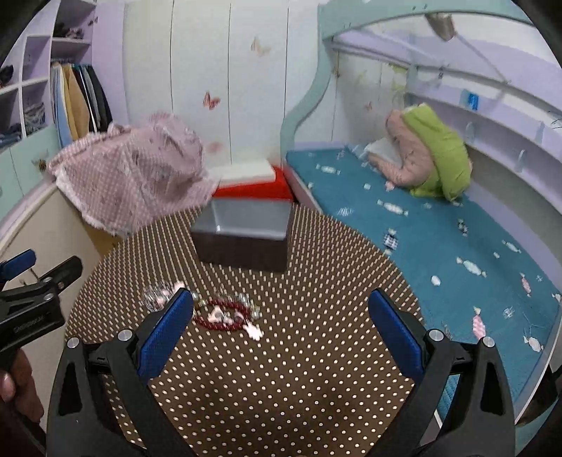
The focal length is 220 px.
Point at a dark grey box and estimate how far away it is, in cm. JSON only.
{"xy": [235, 232], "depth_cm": 28.8}
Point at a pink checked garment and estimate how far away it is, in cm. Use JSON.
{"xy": [127, 176], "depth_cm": 68.9}
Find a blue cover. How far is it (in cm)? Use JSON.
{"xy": [434, 246], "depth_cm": 75.9}
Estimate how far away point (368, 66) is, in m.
1.253
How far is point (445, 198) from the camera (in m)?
1.103
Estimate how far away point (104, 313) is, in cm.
23.5
